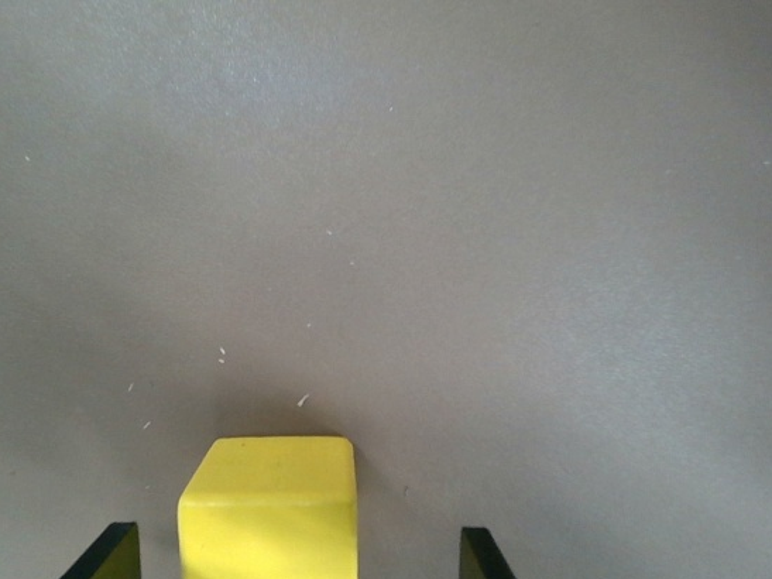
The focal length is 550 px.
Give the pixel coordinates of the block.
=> (267, 545)
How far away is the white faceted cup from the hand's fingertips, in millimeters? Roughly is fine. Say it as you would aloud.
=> Not found.
